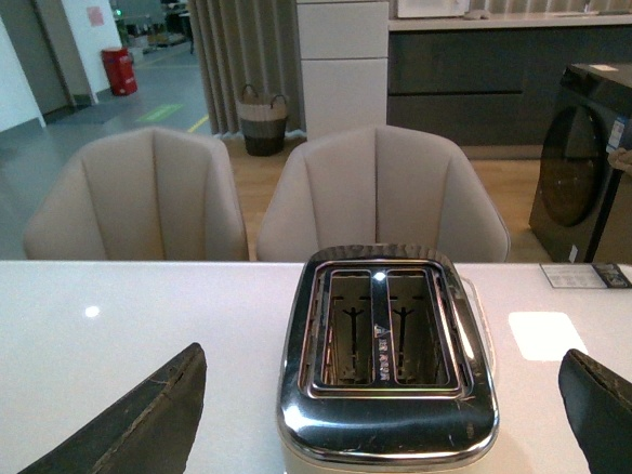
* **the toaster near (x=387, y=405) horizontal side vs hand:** right
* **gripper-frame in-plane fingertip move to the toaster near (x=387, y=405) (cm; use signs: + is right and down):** (1.9, 15.4)
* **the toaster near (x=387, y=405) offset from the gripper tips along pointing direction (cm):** 12.5
